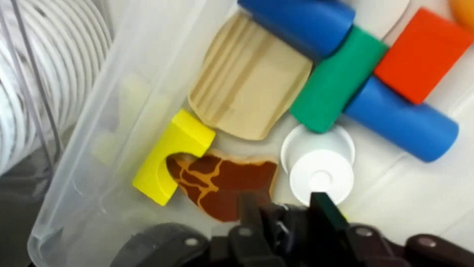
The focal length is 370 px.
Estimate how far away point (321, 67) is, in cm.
22.4
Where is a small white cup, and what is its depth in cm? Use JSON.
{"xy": [317, 154], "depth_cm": 22.0}
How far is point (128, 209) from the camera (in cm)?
32.8
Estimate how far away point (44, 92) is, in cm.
18.8
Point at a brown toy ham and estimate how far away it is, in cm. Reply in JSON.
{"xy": [214, 177], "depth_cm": 26.6}
